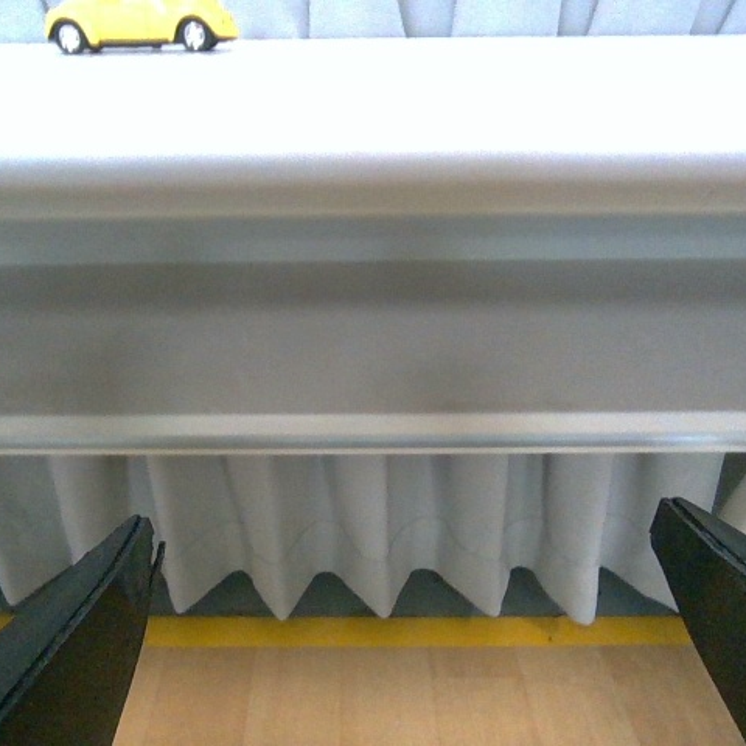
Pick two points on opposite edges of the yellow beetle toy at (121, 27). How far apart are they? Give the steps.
Physical size ≈ 14.3 cm
Edge pixels: (44, 27), (237, 27)
Apparent size = 237 − 44 = 193 px
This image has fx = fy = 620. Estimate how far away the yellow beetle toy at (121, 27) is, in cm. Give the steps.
Depth = focal length × physical size ÷ apparent size = 620 × 14.3 ÷ 193 = 45.9 cm
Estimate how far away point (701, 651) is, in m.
0.089
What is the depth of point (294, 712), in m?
0.740
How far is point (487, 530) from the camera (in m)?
0.785
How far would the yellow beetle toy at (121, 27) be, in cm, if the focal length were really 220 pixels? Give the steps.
Depth = focal length × physical size ÷ apparent size = 220 × 14.3 ÷ 193 = 16.3 cm
